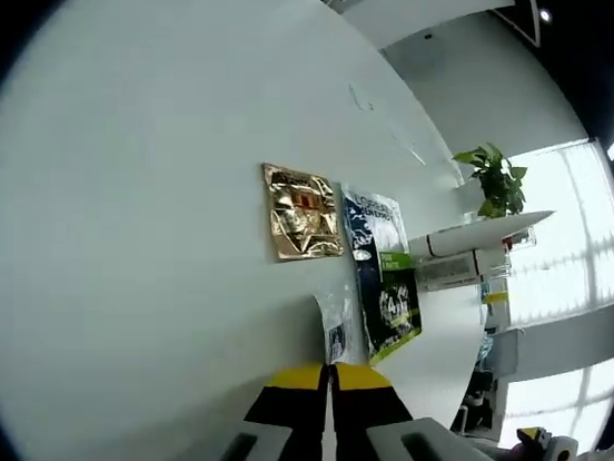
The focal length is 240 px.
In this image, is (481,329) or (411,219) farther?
(481,329)

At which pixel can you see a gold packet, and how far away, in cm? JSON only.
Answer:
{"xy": [303, 209], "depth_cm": 15.8}

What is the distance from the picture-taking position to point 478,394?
110.3cm

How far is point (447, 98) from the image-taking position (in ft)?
6.705

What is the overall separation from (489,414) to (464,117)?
2892mm

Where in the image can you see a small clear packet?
[336,327]

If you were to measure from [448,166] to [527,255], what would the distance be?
1712 mm

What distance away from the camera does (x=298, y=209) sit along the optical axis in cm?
15.5

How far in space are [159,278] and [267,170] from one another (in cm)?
9.2

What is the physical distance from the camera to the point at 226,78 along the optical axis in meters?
0.144

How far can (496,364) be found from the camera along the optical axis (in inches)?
48.99

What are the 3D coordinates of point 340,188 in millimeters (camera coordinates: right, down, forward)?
(28, -36, 197)

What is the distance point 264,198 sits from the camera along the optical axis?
14.0cm

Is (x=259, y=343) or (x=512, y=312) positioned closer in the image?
(x=259, y=343)

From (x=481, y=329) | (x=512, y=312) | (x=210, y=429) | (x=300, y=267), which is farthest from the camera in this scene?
(x=512, y=312)

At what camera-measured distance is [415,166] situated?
0.411 meters

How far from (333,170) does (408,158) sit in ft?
0.875

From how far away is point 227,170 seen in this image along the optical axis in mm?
127

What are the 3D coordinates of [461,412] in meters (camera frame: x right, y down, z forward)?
(1.101, 1.297, 1.032)

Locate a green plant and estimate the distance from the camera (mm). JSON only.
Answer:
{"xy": [496, 179], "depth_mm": 745}

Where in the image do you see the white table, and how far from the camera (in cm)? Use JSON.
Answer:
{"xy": [128, 252], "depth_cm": 8.0}
